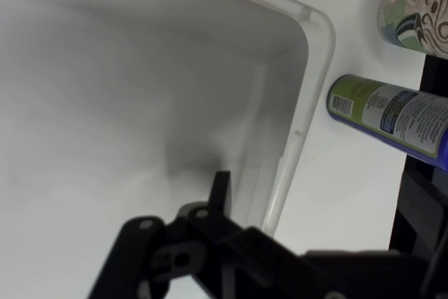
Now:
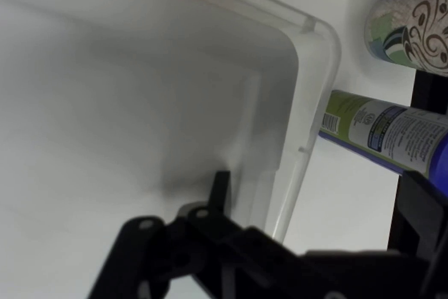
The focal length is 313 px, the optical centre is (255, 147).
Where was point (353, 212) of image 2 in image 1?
[363, 190]
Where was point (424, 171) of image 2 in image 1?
[433, 152]
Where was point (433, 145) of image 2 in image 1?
[442, 128]
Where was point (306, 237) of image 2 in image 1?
[318, 213]
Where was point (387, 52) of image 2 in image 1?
[399, 37]
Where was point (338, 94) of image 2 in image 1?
[351, 78]
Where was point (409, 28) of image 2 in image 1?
[422, 15]
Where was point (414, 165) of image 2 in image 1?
[424, 146]
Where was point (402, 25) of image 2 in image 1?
[415, 12]
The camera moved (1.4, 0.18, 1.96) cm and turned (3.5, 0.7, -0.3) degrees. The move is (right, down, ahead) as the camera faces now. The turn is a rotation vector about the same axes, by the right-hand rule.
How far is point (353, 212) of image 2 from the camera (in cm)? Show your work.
Match in image 1: (363, 190)
Lens distortion: small
Without the rotation = (363, 190) rotated by (-3.5, -0.7, 0.3) degrees = (360, 210)
Parallax in x = 360 − 353 = 7 px, too small to triangulate
Depth ≈ 37.4 cm
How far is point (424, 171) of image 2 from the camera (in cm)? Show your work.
Match in image 1: (433, 152)
Lens distortion: small
Without the rotation = (433, 152) rotated by (-3.5, -0.7, 0.3) degrees = (428, 172)
Parallax in x = 428 − 424 = 4 px, too small to triangulate
Depth ≈ 20.0 cm
